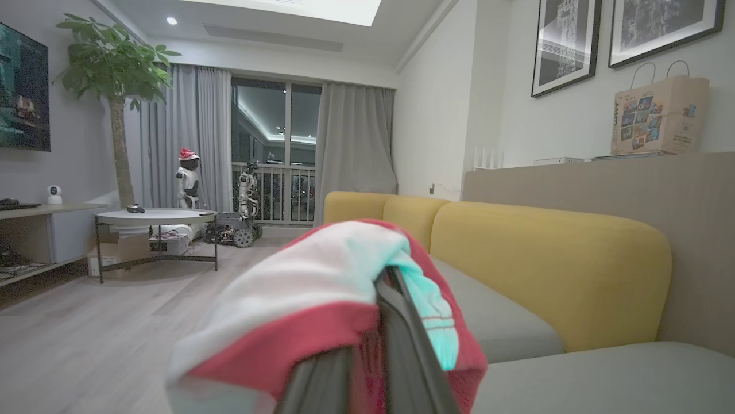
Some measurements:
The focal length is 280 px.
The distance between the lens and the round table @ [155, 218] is 1896 mm.
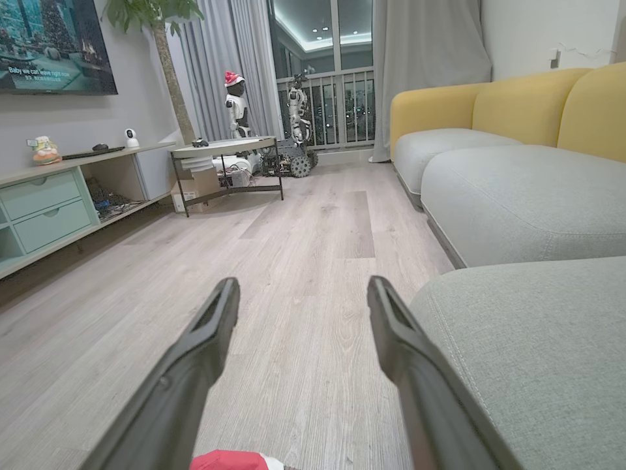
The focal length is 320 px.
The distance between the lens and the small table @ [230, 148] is 2029 mm.
